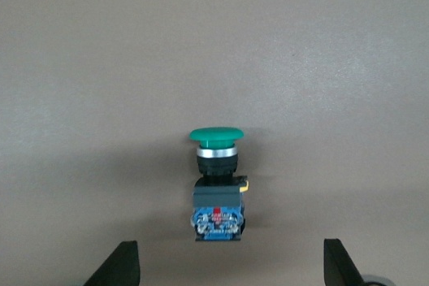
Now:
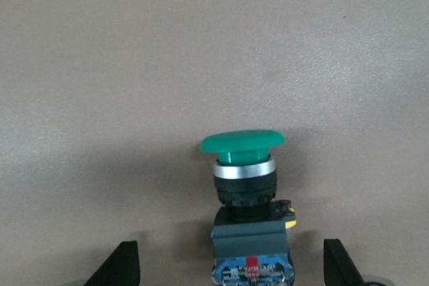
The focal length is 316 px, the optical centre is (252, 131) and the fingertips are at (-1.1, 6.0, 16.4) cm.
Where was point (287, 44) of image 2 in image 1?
[252, 70]
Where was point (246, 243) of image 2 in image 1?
[214, 198]
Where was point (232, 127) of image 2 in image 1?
[212, 124]
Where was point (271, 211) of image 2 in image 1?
[232, 181]
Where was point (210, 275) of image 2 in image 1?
[189, 219]
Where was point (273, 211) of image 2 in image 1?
[234, 181]
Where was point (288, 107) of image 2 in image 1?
[251, 113]
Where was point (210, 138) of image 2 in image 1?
[196, 130]
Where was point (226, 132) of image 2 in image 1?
[207, 127]
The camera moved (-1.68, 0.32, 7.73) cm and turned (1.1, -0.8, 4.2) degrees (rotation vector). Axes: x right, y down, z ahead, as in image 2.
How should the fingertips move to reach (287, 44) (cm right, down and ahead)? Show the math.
In image 1: (252, 70)
Lens distortion: small
Without the rotation = (252, 70) rotated by (-1.1, 0.8, -4.2) degrees = (252, 76)
Parallax in x = 252 − 287 = -35 px
Pixels from centre = 252 − 252 = 0 px
Depth = (focal length × move right − pixels from centre × move ahead) ÷ parallax = (316 × (-1.68) − 0 × 7.73) ÷ (-35) = (-530.88 − 0) ÷ (-35) = -530.88 ÷ (-35) = 15.2 cm
Right of the camera = (x − centre x) × depth ÷ focal length = (287 − 252) × 15.2 ÷ 316 = 1.7 cm
Down from the camera = (y − centre y) × depth ÷ focal length = (44 − 131) × 15.2 ÷ 316 = -4.2 cm
Offset = (right, down, depth) − fingertips = (1.7, -4.2, 15.2) − (-1.1, 6.0, 16.4) = (2.8, -10.2, -1.2) cm
Between the fingers? no
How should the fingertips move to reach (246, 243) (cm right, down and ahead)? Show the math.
In image 1: (214, 198)
Lens distortion: small
Without the rotation = (214, 198) rotated by (-1.1, 0.8, -4.2) degrees = (224, 207)
Parallax in y = 207 − 243 = -36 px
Pixels from centre = 207 − 131 = 76 px
Depth = (focal length × move down − pixels from centre × move ahead) ÷ parallax = (316 × 0.32 − 76 × 7.73) ÷ (-36) = (101.12 − 587.48) ÷ (-36) = -486.36 ÷ (-36) = 13.5 cm
Right of the camera = (x − centre x) × depth ÷ focal length = (246 − 252) × 13.5 ÷ 316 = -0.3 cm
Down from the camera = (y − centre y) × depth ÷ focal length = (243 − 131) × 13.5 ÷ 316 = 4.8 cm
Offset = (right, down, depth) − fingertips = (-0.3, 4.8, 13.5) − (-1.1, 6.0, 16.4) = (0.8, -1.2, -2.9) cm
Between the fingers? maybe
